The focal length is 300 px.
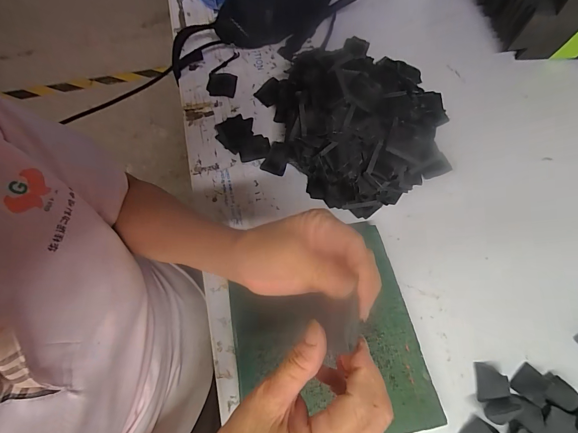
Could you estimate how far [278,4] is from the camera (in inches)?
21.79

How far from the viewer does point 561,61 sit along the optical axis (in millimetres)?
591

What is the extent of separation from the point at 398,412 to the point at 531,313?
248mm

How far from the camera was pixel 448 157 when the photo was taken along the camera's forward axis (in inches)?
20.36

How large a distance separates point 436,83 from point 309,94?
283 mm

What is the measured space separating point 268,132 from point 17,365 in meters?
0.443

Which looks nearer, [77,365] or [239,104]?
[77,365]

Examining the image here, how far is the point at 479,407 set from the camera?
0.379m

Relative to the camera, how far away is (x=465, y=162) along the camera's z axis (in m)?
0.518

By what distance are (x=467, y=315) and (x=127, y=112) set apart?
1706 mm

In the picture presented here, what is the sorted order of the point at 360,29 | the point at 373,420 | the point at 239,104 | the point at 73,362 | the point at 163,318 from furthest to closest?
the point at 360,29, the point at 239,104, the point at 163,318, the point at 73,362, the point at 373,420

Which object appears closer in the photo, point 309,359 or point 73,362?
point 309,359

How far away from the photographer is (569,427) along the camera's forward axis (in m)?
0.352

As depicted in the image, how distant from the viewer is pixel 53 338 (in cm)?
22.1

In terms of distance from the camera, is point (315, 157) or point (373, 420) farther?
point (315, 157)

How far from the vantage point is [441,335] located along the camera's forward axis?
414mm

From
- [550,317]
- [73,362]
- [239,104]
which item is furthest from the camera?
[239,104]

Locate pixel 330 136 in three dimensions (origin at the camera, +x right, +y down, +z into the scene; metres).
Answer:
(0.061, -0.118, 0.444)

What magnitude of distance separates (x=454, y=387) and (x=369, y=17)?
701mm

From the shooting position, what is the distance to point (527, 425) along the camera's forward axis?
363 millimetres

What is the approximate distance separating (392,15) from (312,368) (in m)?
0.733

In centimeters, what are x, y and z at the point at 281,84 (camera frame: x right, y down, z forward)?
(-1.2, -23.2, 54.2)

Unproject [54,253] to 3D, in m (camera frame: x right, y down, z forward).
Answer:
(-0.169, 0.027, 0.227)
